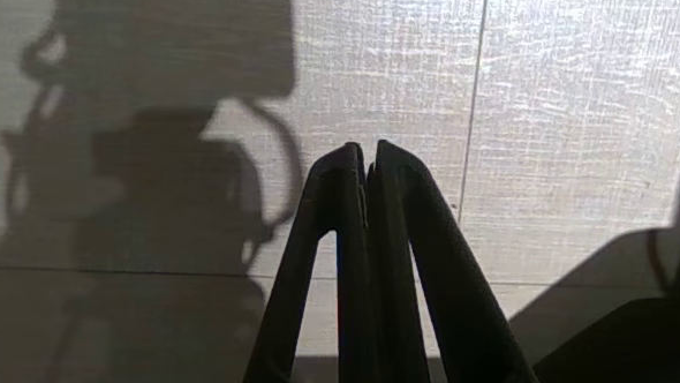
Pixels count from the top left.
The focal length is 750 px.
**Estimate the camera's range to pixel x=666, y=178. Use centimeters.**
around 46.7 cm

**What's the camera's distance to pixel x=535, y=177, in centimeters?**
around 46.4 cm

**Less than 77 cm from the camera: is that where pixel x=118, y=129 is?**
yes

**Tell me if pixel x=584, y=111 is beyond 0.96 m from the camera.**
no

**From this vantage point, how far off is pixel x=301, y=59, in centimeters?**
around 43.3 cm

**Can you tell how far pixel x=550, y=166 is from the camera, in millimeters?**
around 462 mm

